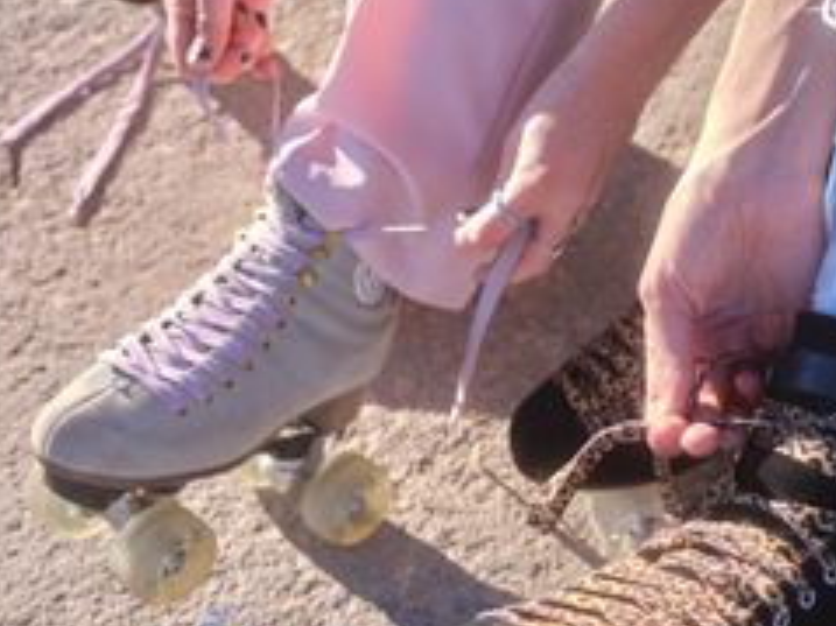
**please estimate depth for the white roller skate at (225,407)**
About 1.62 meters.

